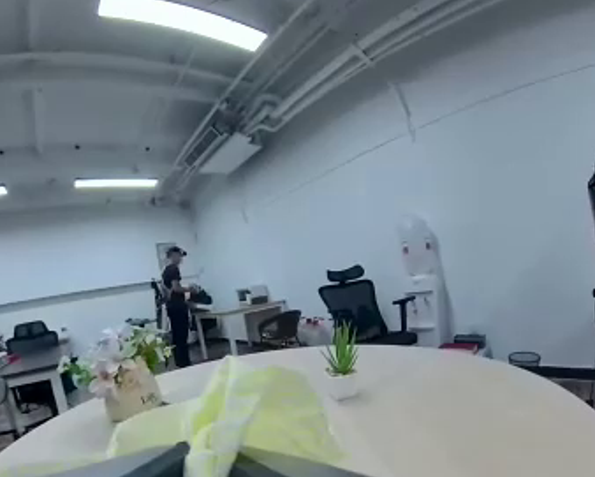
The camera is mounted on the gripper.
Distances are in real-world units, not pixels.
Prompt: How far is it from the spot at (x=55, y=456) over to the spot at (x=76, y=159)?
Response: 14.8 feet.

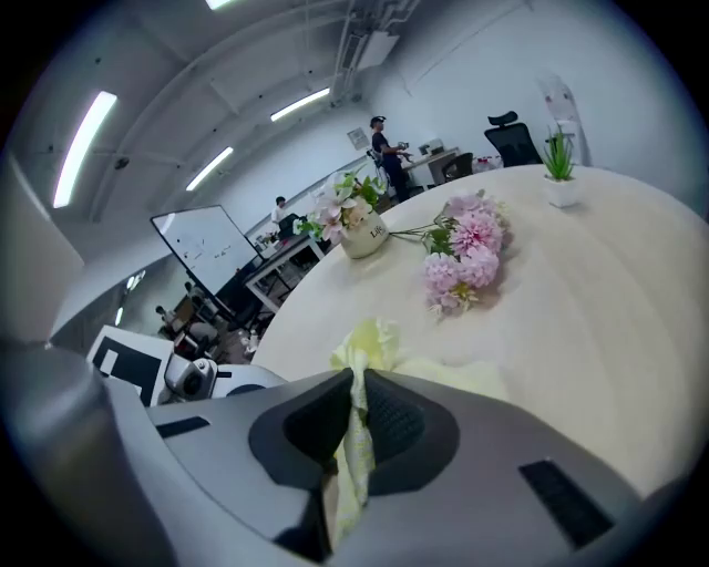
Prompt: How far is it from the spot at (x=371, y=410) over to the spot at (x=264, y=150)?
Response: 17.3 feet.

